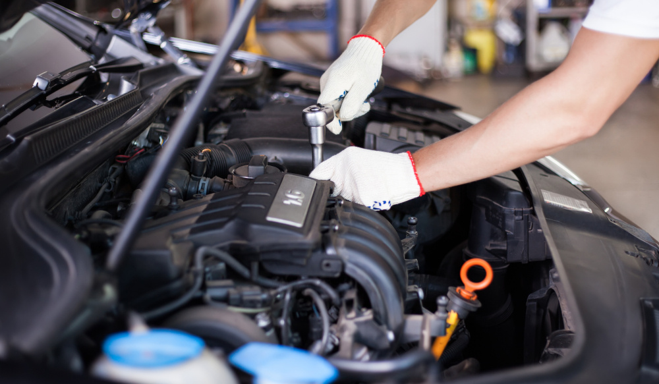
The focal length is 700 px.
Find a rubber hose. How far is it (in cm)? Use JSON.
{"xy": [258, 147], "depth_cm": 135.3}
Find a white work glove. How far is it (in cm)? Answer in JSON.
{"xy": [371, 177], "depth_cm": 116.7}
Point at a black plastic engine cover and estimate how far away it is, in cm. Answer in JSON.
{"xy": [273, 240], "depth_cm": 92.5}
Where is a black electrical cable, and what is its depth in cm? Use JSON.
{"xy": [238, 267], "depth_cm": 92.4}
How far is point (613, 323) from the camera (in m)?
0.899
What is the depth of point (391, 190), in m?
1.170
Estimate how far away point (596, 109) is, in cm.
104.3
